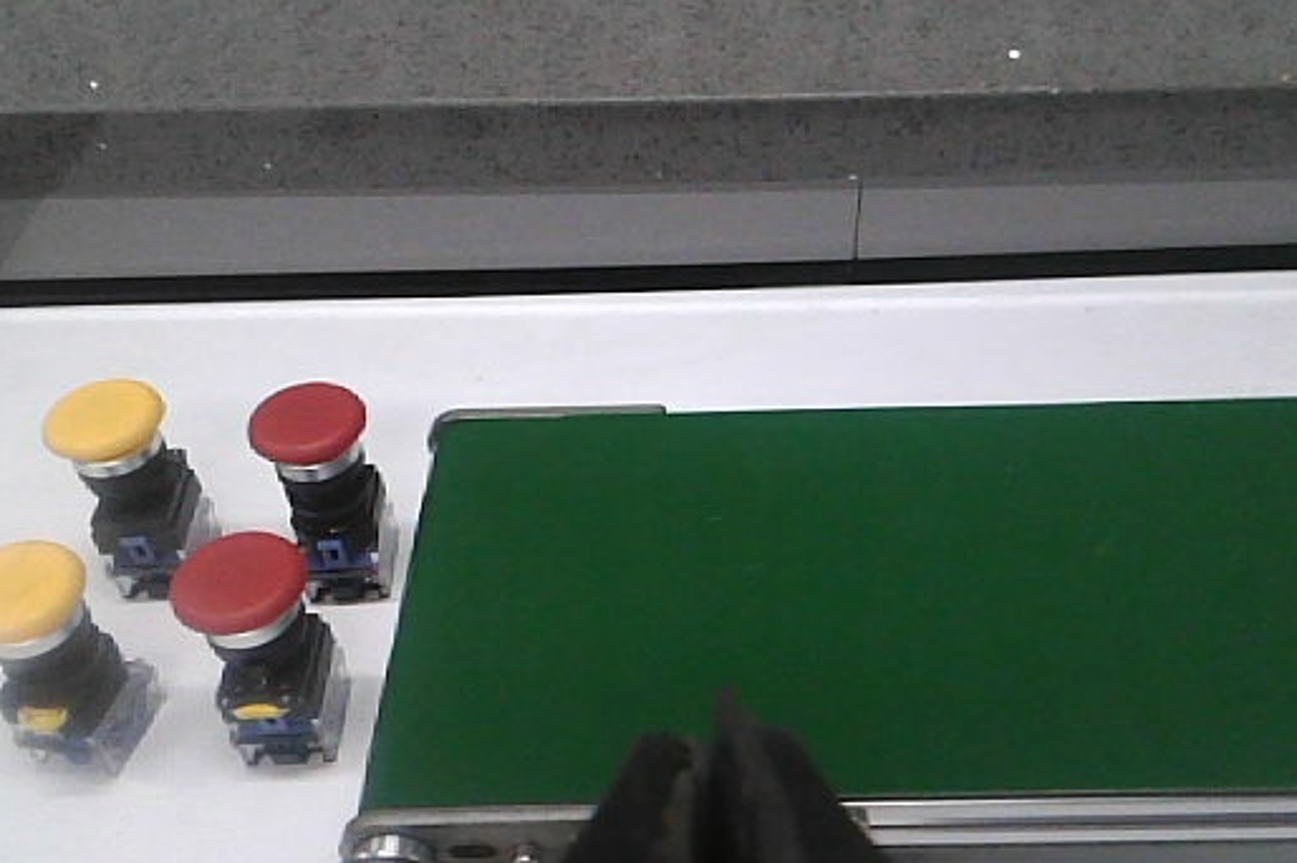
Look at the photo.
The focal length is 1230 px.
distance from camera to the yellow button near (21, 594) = 0.360 m.
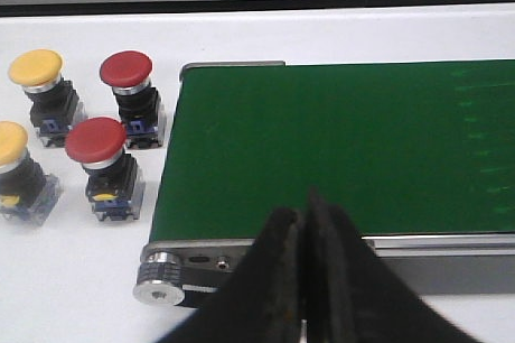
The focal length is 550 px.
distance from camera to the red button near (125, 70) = 0.409 m.
